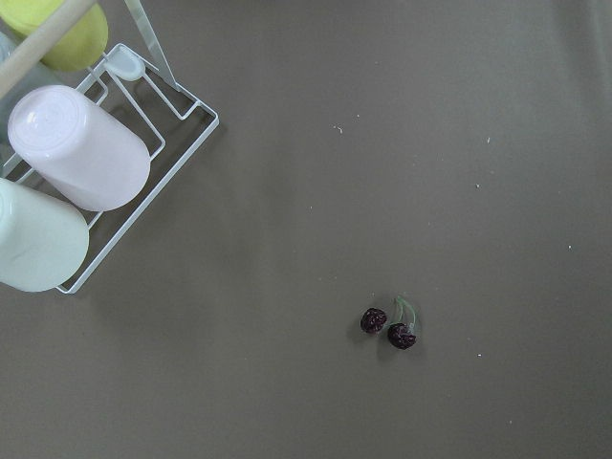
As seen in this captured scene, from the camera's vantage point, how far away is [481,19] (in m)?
0.513

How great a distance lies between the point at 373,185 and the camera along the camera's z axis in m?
0.468

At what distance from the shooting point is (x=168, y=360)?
1.383 feet

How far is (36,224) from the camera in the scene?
29.8cm

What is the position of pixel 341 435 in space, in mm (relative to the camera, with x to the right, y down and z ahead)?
(34, 193, 423)

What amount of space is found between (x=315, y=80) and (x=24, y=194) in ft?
1.005

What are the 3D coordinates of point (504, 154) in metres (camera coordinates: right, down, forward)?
(0.216, -0.085, 0.487)

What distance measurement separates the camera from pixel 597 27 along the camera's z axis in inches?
20.67

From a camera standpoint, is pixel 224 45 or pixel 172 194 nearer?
pixel 172 194

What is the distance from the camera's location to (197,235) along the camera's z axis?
17.49 inches

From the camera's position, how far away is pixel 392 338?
16.82 inches

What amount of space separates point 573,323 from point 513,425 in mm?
122

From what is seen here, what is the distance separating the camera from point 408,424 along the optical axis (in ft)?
1.409

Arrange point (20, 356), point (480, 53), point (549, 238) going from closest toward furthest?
point (20, 356)
point (549, 238)
point (480, 53)

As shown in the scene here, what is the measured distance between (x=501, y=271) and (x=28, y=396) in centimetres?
47.5

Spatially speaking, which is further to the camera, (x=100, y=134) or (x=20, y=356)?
(x=20, y=356)

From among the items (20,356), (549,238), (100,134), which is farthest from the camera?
(549,238)

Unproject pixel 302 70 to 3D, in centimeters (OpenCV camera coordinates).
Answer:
(-0.4, -17.6, 48.4)

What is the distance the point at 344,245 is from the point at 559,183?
24.9cm

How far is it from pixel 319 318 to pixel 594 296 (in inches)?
11.49

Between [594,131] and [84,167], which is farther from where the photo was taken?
[594,131]

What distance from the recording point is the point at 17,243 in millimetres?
287

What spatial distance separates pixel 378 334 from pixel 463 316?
0.296ft
